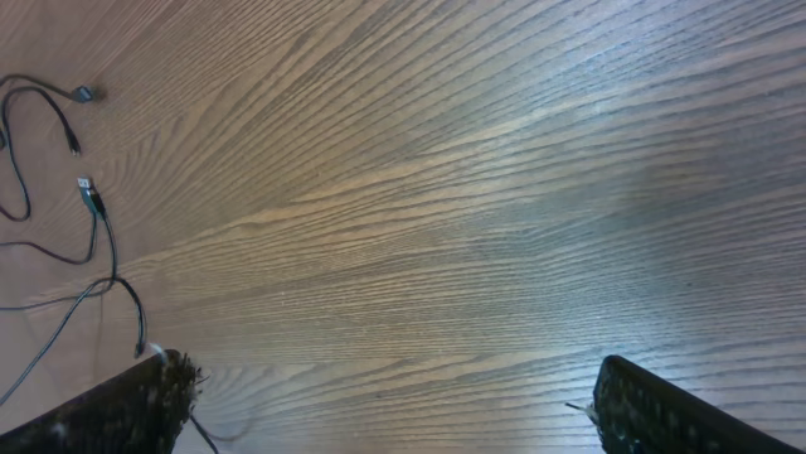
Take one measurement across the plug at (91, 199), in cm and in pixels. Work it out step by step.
Real size ≈ 5.1 cm
Opposite edges: (81, 178), (99, 214)
Size in the image = √((99 - 81)² + (214 - 178)²) = 40 px
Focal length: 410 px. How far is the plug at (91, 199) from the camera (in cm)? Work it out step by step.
Depth = focal length × real size / size in the image = 410 × 5.1 / 40 = 52.3 cm
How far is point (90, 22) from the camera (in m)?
0.45
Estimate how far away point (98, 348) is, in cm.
66.2
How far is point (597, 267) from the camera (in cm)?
26.3
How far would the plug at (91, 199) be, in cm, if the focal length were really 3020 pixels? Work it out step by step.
Depth = focal length × real size / size in the image = 3020 × 5.1 / 40 = 385.0 cm
